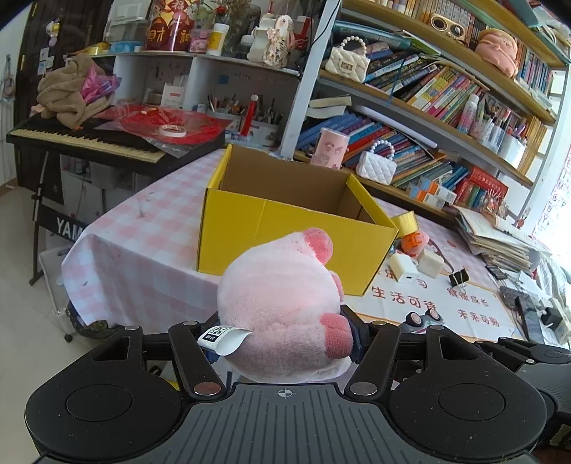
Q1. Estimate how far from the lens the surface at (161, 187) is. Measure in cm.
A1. Depth: 48.4 centimetres.

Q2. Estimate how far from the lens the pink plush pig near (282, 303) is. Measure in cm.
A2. Depth: 10.6 centimetres.

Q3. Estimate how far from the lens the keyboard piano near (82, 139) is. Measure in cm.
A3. Depth: 58.1 centimetres.

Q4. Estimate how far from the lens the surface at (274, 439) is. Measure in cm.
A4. Depth: 4.4 centimetres.

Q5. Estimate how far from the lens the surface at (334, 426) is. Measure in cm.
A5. Depth: 4.7 centimetres.

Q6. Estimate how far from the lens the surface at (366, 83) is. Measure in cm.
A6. Depth: 70.3 centimetres.

